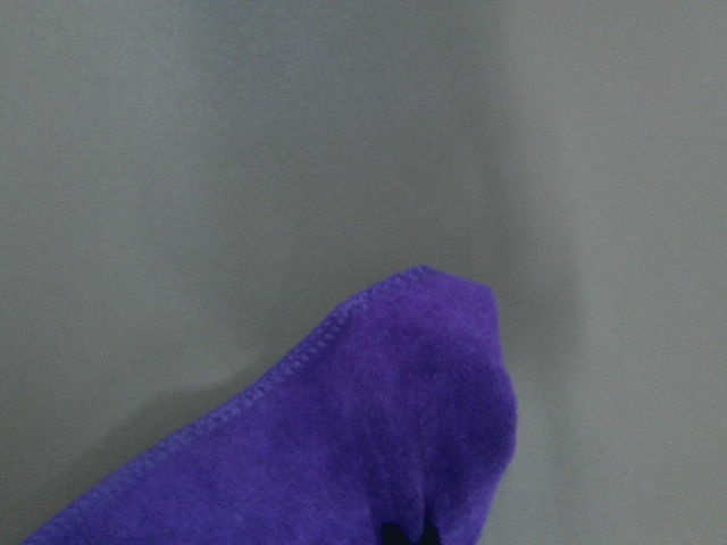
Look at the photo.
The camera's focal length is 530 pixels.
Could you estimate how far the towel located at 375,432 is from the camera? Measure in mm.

157

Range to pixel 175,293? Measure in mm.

168

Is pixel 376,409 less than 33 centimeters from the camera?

Yes

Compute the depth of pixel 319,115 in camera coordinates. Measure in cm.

16.5

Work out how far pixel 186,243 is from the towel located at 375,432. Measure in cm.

8.3

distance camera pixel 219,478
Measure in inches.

6.2

